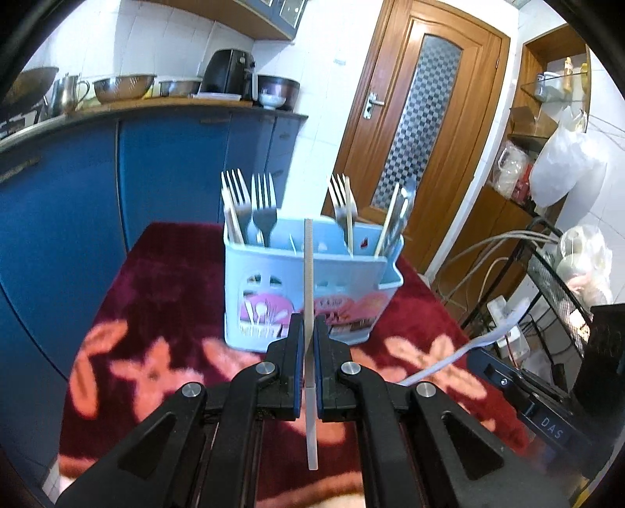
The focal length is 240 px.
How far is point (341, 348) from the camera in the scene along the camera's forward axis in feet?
0.319

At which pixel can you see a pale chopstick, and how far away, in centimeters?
(308,274), 12.9 centimeters

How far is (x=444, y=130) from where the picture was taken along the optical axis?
1.162 metres

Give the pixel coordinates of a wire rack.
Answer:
(554,281)

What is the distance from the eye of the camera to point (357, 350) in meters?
0.293

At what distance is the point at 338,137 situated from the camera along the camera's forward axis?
140.0 centimetres

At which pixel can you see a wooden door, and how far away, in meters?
(422, 117), 1.174 meters

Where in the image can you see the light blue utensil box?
[273, 281]

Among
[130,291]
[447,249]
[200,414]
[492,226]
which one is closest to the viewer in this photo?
[200,414]

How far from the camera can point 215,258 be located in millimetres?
376

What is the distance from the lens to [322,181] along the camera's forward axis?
1580mm

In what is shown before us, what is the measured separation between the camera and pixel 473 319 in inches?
20.34

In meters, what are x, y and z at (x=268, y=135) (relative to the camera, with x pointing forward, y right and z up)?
(1.072, -0.216, 0.626)

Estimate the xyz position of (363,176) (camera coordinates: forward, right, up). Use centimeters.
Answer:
(147.7, 34.1, 54.4)

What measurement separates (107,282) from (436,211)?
173.1 cm

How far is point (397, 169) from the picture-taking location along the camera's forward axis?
1.396 metres

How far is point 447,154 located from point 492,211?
0.489m

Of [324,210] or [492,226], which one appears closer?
[492,226]

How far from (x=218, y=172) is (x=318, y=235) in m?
0.751

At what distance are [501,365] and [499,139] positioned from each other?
61.67 inches

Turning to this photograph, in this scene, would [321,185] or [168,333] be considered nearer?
[168,333]
